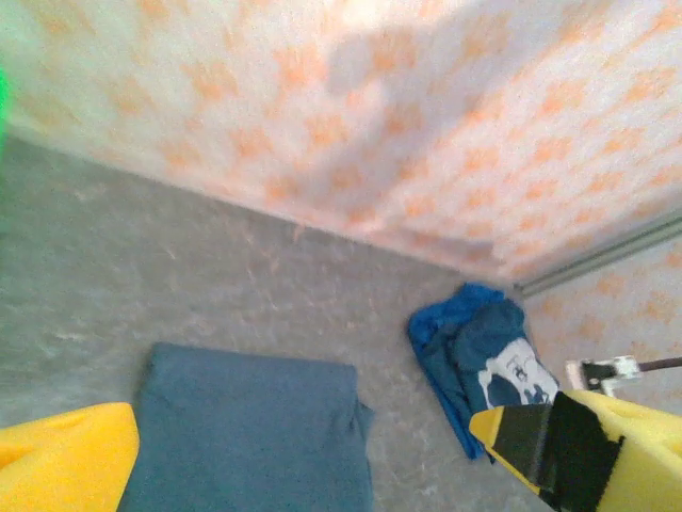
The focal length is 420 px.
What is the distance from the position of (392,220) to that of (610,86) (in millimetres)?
338

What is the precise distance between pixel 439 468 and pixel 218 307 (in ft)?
1.248

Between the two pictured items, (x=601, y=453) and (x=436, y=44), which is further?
(x=436, y=44)

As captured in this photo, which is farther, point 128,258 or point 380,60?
point 128,258

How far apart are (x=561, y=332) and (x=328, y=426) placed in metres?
0.600

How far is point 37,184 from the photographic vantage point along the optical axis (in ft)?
1.489

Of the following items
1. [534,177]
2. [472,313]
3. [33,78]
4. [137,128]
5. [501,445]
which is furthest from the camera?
[472,313]

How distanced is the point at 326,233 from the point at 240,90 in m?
0.271

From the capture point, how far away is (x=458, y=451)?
620 mm

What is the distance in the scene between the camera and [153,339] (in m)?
0.452

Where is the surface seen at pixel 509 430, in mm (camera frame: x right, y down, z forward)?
(139, 138, 331)

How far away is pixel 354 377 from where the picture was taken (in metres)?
0.552

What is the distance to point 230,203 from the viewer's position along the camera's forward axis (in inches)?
23.08

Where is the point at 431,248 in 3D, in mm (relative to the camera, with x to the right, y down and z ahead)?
(176, -17, 774)

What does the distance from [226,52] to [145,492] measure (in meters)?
0.427

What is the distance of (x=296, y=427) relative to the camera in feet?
1.605

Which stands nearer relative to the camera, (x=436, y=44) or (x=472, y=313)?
(x=436, y=44)

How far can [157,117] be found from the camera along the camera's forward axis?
1.561ft

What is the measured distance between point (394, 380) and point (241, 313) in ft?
0.814

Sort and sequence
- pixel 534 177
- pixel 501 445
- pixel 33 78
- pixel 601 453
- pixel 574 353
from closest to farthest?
pixel 601 453 → pixel 501 445 → pixel 33 78 → pixel 534 177 → pixel 574 353

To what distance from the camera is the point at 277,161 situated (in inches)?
21.79

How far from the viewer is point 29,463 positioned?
0.063m

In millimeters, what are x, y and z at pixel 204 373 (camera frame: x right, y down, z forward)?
(-143, 127, 454)
